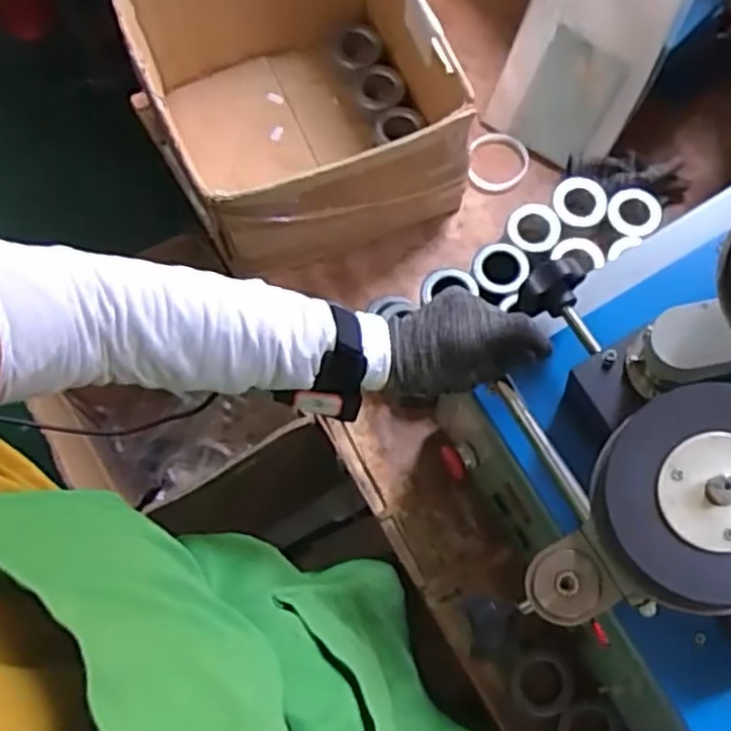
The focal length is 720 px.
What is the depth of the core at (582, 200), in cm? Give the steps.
Opposite edges: (551, 203), (607, 203)
Real size ≈ 7.4 cm
Size in the image = 607 - 551 = 56 px
Distance from the camera = focal length · real size / size in the image = 720 · 7.4 / 56 = 95.1 cm
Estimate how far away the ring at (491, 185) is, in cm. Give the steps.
Opposite edges: (468, 165), (530, 164)
Real size ≈ 8.5 cm
Size in the image = √((530 - 468)² + (165 - 164)²) = 62 px
Distance from the camera = focal length · real size / size in the image = 720 · 8.5 / 62 = 98.7 cm
